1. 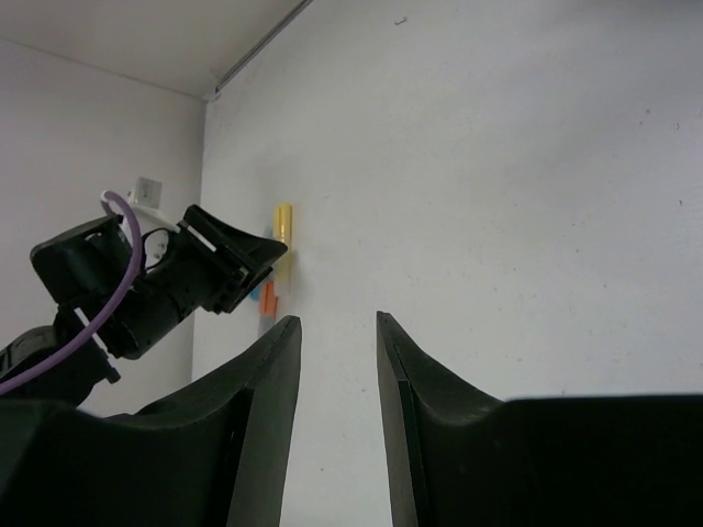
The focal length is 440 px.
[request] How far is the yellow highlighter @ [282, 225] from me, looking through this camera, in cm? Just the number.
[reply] 54
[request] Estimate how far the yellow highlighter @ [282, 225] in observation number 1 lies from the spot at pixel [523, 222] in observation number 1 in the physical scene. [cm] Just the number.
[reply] 32
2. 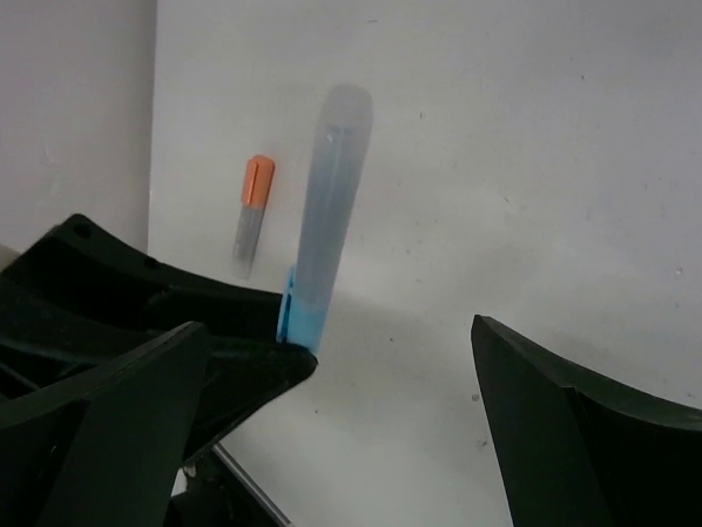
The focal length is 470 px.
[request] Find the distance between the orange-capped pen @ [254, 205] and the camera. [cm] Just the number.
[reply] 41
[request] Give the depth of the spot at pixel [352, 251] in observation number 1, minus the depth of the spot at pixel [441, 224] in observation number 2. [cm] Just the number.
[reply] 17
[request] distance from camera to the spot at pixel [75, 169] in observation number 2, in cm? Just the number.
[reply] 60
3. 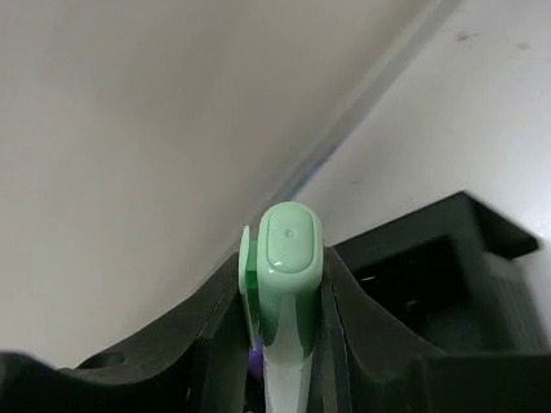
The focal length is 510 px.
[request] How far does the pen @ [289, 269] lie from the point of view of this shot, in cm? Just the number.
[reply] 11
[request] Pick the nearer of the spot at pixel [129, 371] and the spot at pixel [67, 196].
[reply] spot at pixel [129, 371]
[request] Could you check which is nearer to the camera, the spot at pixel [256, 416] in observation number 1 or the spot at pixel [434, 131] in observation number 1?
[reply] spot at pixel [256, 416] in observation number 1
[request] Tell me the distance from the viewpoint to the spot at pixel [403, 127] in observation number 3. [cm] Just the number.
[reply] 38
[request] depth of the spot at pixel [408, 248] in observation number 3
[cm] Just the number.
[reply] 21
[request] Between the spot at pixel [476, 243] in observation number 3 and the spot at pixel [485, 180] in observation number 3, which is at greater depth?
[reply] spot at pixel [485, 180] in observation number 3
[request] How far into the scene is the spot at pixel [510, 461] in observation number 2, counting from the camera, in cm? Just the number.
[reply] 11
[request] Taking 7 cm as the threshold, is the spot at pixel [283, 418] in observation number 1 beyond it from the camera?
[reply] Yes.
